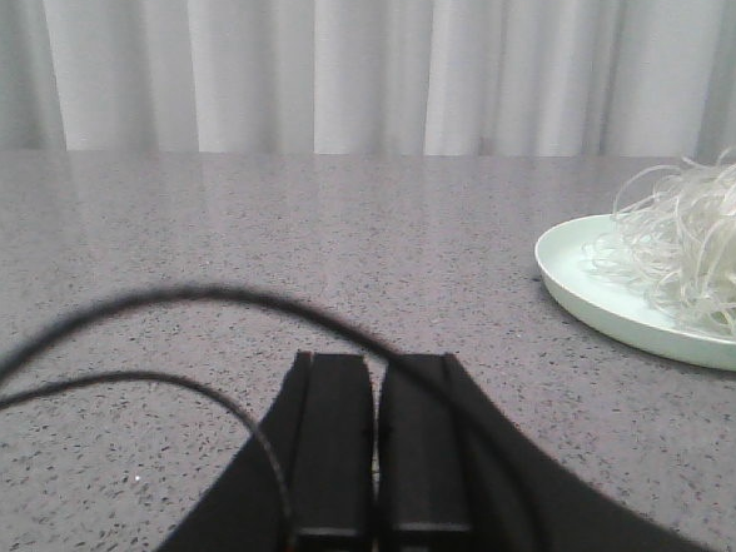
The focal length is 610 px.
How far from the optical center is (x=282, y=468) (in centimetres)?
8.2

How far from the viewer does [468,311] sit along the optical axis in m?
0.344

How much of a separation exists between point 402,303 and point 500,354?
7.2 centimetres

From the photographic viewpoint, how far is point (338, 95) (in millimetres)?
678

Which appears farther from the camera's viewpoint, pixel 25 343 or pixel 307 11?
pixel 307 11

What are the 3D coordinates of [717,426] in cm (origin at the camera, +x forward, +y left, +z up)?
(25.1, -14.2, -6.1)

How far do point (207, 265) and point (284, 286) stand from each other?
63 mm

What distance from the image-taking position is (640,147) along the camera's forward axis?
698 mm

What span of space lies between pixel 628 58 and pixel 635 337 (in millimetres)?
491

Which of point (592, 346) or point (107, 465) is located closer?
point (107, 465)

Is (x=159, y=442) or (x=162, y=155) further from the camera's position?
(x=162, y=155)

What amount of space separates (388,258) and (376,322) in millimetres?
90

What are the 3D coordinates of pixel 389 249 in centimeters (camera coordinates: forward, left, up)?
(42.9, -1.5, 1.8)

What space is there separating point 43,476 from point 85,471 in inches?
0.57

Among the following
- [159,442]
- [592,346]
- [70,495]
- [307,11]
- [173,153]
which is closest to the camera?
[70,495]

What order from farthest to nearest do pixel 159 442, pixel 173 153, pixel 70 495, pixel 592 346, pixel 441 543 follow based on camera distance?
pixel 173 153
pixel 592 346
pixel 159 442
pixel 70 495
pixel 441 543

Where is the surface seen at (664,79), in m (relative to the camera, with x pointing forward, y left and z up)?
(0.663, -0.324, 0.215)

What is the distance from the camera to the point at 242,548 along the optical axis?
6.7 cm

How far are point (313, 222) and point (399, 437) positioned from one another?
399 mm

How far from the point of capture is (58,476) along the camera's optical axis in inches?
8.99

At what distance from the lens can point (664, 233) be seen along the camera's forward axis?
35.2cm

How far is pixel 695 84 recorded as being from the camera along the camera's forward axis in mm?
657

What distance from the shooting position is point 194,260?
1.350 feet
